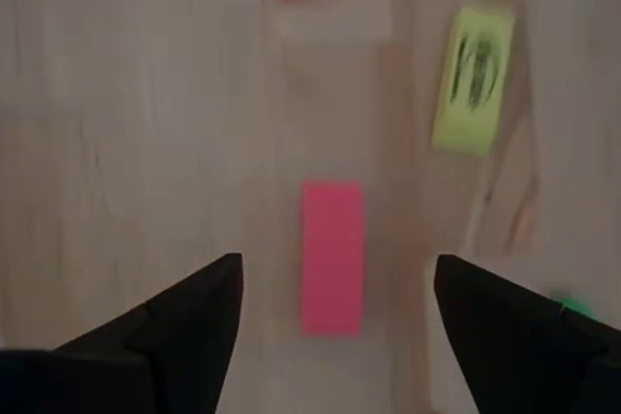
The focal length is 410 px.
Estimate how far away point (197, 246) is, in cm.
13.4
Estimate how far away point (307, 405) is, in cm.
13.8
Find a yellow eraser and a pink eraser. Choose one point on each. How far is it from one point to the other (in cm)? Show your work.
Yellow eraser: at (473, 79), depth ≈ 14.3 cm
Pink eraser: at (333, 258), depth ≈ 13.8 cm
Offset in the image plane ≈ 7.9 cm
Depth offset = 14.3 - 13.8 = 0.5 cm
Straight-line distance = √(offset in the image plane² + depth offset²) = √(7.9² + 0.5²) = 7.9 cm
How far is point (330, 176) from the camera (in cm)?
14.0
